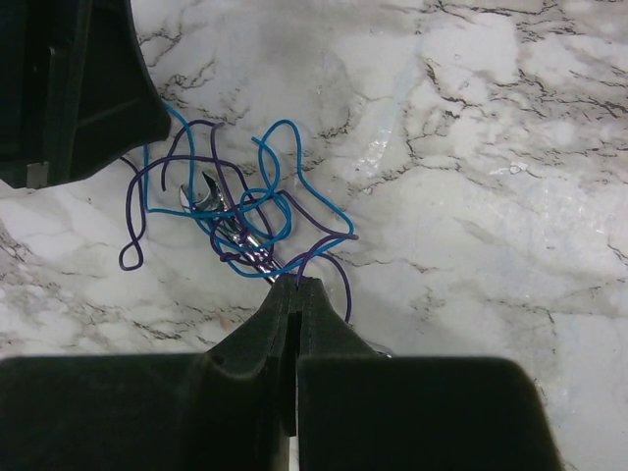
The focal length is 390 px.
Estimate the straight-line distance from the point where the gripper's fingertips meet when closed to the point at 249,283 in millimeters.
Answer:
60

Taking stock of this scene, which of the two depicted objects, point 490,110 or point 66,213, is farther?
point 66,213

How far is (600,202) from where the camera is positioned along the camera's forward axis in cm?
16.4

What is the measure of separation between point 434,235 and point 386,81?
0.247 feet

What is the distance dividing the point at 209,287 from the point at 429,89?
0.148m

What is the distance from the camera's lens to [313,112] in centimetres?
18.9

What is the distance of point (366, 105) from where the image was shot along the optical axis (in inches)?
7.21

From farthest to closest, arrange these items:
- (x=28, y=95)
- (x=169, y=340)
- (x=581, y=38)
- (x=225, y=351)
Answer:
(x=169, y=340) → (x=581, y=38) → (x=28, y=95) → (x=225, y=351)

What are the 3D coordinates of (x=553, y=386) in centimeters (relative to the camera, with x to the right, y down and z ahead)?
(10.7, 6.7, 17.2)

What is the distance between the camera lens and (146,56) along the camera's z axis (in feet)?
0.679

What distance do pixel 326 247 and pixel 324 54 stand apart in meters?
0.094

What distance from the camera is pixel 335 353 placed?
0.254ft

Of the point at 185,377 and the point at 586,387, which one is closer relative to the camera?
the point at 185,377

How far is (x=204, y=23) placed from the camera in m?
0.198

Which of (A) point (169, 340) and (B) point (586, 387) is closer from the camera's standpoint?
(B) point (586, 387)

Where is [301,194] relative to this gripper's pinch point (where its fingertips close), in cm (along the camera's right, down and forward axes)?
(-0.1, -4.1, 4.4)

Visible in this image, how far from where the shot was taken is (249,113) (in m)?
0.196

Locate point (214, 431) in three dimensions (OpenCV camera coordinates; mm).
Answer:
(-11, 21, 41)

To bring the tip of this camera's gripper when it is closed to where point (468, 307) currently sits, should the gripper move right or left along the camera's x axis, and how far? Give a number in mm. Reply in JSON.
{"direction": "right", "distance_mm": 77}

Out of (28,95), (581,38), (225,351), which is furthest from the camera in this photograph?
(581,38)

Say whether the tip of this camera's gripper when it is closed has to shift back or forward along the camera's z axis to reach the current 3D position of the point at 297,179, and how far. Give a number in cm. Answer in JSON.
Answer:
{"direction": "forward", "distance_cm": 4.3}

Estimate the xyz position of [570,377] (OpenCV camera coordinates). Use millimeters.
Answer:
(114, 63, 171)

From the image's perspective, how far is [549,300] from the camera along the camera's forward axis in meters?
0.171

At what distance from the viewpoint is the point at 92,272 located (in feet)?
0.730

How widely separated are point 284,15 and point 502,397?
203mm

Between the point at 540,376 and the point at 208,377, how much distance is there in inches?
7.17
